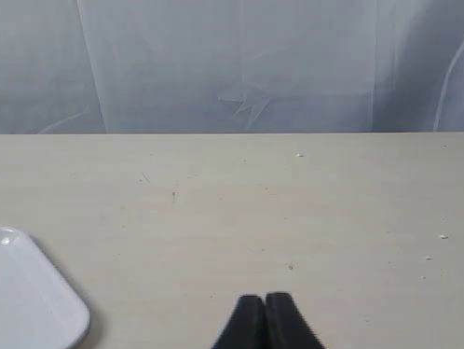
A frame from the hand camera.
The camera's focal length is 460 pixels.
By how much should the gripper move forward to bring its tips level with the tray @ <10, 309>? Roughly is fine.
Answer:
around 0.22 m
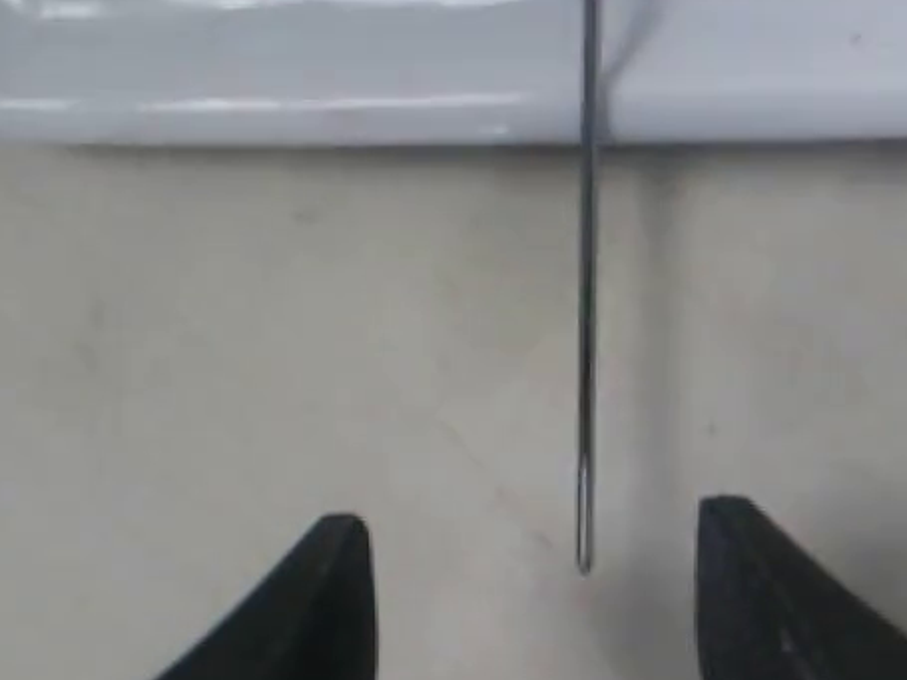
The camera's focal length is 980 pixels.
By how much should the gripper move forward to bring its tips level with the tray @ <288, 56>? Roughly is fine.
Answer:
around 0.04 m
